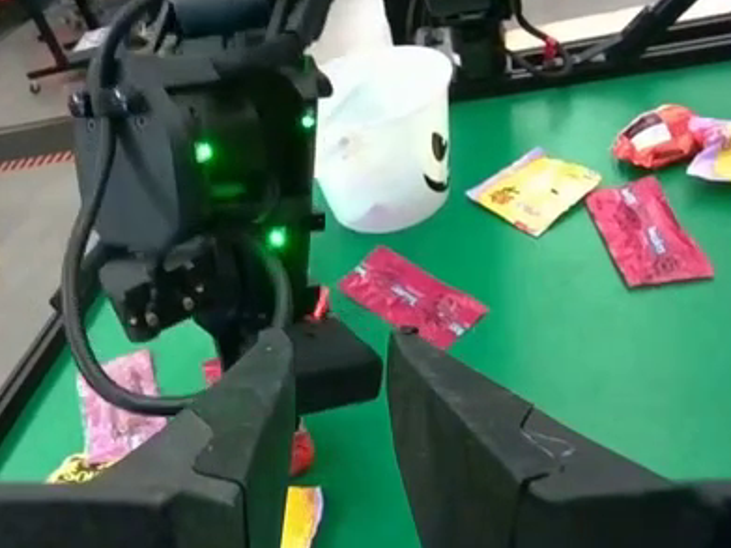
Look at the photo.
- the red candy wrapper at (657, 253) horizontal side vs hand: right
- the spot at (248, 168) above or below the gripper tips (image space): above
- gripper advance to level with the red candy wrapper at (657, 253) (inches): 11.7
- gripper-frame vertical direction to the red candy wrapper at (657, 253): down
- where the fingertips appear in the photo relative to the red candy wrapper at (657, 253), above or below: below
